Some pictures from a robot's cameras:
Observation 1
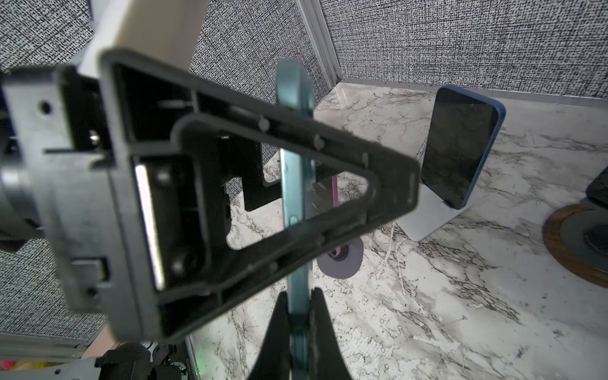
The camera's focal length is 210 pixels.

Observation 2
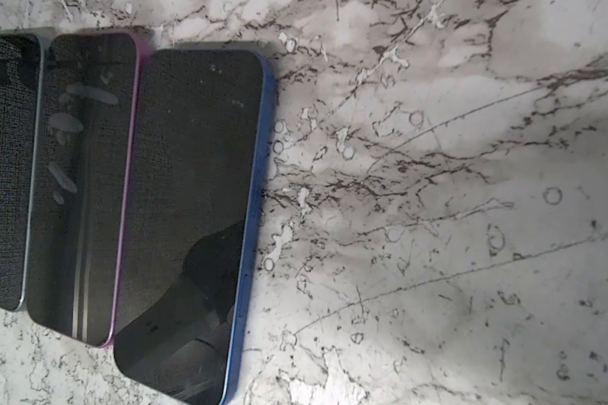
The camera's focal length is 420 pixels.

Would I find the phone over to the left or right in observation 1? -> Right
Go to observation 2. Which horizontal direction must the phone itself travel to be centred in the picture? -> Right
